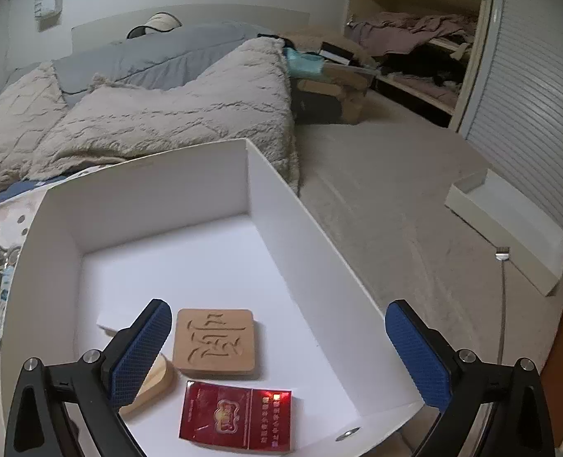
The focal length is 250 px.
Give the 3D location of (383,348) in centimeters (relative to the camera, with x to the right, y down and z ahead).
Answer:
(6.3, 7.3, 13.5)

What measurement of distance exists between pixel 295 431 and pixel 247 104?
1.524ft

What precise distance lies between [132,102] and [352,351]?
67.3 cm

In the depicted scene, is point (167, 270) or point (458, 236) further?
point (458, 236)

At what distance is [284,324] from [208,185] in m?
0.188

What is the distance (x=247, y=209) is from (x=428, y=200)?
0.368 m

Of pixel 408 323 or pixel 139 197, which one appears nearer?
pixel 408 323

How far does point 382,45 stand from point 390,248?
106.4cm

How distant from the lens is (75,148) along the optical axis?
38.0cm

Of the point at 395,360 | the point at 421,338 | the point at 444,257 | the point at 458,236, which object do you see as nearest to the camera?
the point at 421,338

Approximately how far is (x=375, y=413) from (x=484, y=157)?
0.911 m

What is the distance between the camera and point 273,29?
3.185 ft

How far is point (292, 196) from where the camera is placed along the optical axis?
0.210 meters

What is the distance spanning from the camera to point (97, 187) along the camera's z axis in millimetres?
237

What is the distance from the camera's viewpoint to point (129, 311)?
23.5 centimetres

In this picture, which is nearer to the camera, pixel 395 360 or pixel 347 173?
pixel 395 360

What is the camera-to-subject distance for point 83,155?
0.385 meters

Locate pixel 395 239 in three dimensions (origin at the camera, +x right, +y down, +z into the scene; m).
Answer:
(0.178, 0.017, 0.371)

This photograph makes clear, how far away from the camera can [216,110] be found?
0.404m

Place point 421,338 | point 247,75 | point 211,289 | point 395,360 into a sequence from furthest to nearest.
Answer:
1. point 247,75
2. point 211,289
3. point 395,360
4. point 421,338

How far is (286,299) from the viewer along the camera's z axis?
0.885 feet

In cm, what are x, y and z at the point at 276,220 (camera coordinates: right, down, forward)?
(-0.5, -0.9, 25.9)

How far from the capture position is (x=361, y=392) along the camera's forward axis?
171 millimetres
